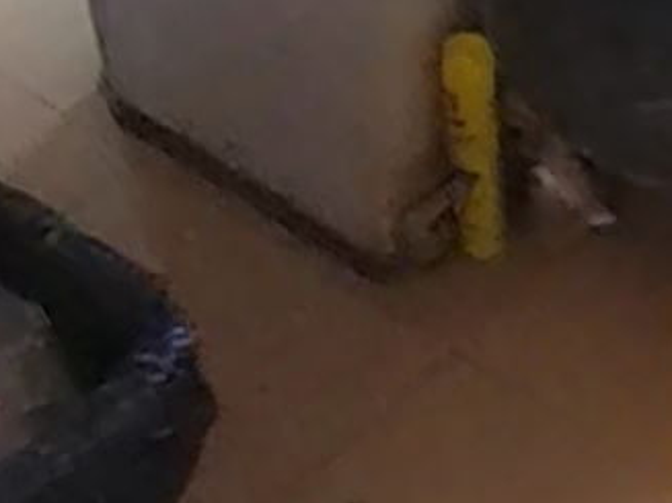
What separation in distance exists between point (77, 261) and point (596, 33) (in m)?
0.600

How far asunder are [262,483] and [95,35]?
0.603m

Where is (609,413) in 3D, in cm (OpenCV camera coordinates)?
(30.8, 18.4, 164.5)

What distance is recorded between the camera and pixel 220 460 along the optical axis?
1.662m

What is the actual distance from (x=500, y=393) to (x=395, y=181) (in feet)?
0.968

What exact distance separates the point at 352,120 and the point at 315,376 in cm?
30.6

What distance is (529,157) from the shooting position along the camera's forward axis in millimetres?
1651

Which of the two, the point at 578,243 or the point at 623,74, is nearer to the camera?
the point at 623,74

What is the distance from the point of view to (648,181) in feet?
5.259

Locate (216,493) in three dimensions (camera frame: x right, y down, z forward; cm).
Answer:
(-12.6, 25.9, 160.5)

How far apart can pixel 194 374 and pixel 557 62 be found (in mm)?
624

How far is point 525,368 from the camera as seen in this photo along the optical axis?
177.7cm

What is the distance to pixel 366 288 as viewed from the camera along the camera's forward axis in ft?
6.081

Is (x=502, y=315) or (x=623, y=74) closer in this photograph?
(x=623, y=74)

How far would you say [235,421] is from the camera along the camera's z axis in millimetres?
1708

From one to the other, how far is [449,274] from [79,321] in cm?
60.5

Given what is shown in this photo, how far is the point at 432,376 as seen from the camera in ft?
5.583

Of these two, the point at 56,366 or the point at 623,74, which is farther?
the point at 623,74

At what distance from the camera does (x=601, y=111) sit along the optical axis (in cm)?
156.5

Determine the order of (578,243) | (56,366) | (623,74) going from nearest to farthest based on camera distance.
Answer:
(56,366) → (623,74) → (578,243)

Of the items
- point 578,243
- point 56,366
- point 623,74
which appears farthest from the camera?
point 578,243

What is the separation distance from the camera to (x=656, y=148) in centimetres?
156.6

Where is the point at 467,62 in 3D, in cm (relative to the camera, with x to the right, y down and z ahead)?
(14.7, -21.1, 163.1)
